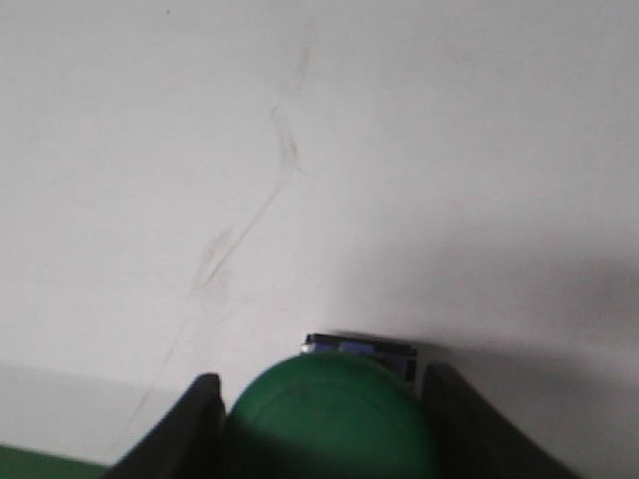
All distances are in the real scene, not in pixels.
(1) how far away is the spot at (x=236, y=227) from the spot at (x=178, y=95)
Solution: 0.048 m
(2) Work out how far the spot at (x=36, y=385) is from the camera's viewpoint.
Solution: 0.195 m
(3) how much farther is the spot at (x=178, y=95) compared to the spot at (x=635, y=478)
Solution: 0.032 m
